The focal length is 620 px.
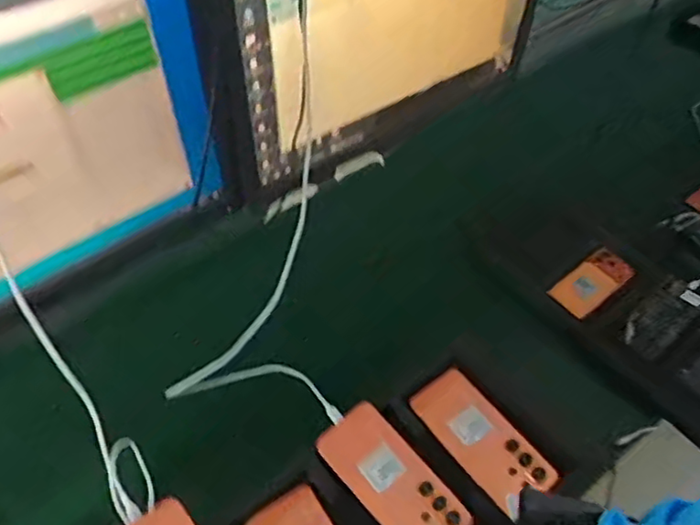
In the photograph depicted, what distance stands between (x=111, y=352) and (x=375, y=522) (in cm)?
33.2

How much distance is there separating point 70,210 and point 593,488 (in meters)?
0.759

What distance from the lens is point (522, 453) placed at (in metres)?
0.648

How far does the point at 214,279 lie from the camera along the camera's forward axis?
2.190ft

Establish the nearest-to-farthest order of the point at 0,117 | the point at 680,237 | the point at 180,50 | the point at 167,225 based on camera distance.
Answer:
the point at 0,117 < the point at 180,50 < the point at 167,225 < the point at 680,237

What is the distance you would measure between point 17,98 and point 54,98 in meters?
0.022

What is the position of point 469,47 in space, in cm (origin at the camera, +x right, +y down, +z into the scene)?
(13.1, -23.4, 66.3)

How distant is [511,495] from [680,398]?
0.403 metres

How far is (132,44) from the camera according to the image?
1.366ft

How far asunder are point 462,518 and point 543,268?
53.2 centimetres

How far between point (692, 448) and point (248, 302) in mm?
644

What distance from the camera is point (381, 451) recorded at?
654mm

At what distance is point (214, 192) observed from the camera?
1.873 feet

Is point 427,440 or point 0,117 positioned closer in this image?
point 0,117

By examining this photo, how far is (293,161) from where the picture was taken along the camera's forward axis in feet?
1.933

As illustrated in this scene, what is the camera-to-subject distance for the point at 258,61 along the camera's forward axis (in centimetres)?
49.3

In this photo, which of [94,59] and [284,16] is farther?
[284,16]

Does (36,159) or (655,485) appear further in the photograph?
(655,485)

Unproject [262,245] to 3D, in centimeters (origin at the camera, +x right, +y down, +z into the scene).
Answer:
(-9.0, -1.7, 64.1)

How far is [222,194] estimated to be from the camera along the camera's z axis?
1.888 feet

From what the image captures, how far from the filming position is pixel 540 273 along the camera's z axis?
3.354 ft

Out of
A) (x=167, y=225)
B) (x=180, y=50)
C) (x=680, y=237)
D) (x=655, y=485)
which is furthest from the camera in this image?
(x=680, y=237)

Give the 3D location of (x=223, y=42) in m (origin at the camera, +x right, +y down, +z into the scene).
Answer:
(-0.093, -0.163, 0.464)
